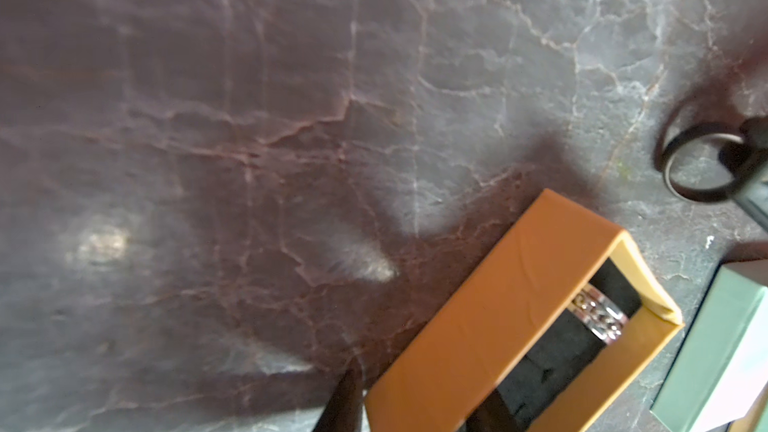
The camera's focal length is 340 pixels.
**For the hand to aim right at the tan box near 490,325, up or down according to its camera?**
up

**Would the gripper have to move left or right to meet the tan box near 490,325?**
right

**What distance separates the tan box near 490,325 from the camera?**
8.3 cm

